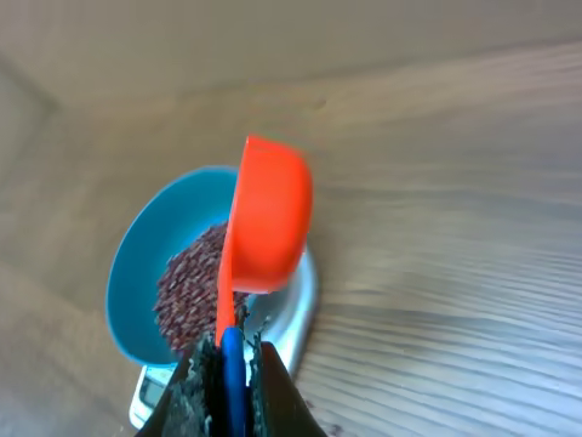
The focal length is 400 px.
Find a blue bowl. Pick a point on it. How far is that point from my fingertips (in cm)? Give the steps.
Where the fingertips would meet: pixel (244, 361), depth ≈ 9.5 cm
Blue bowl: pixel (190, 205), depth ≈ 38.0 cm
Ahead = object depth - fingertip depth = 38.0 - 9.5 = 28.5 cm
Right of the fingertips ≈ -5.2 cm
Down from the fingertips ≈ -4.5 cm
Distance = √(ahead² + right² + down²) = √(28.5² + (-5.2)² + (-4.5)²) = 29.3 cm
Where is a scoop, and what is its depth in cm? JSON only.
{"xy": [268, 225], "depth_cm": 12.6}
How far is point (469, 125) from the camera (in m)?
0.35
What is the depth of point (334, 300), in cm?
34.2
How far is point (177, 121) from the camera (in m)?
0.63
